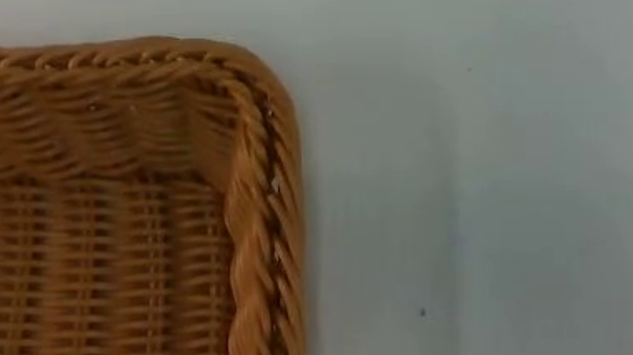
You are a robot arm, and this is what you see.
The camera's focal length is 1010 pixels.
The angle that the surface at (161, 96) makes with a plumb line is 15 deg.
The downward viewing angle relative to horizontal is 72 deg.
